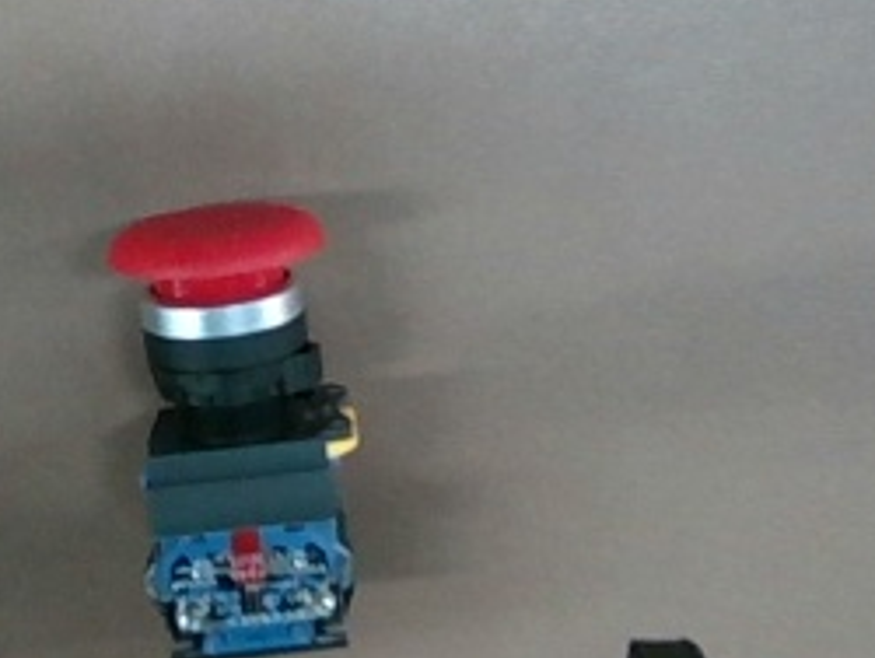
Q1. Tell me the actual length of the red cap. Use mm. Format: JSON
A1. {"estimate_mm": 37}

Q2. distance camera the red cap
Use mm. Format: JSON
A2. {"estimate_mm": 230}

